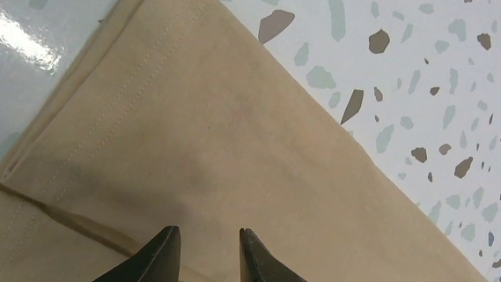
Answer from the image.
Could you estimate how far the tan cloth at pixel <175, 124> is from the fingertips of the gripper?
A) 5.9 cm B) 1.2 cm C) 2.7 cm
A) 5.9 cm
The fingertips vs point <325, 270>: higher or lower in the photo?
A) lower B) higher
B) higher
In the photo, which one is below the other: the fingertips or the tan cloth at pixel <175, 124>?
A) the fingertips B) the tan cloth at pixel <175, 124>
A) the fingertips
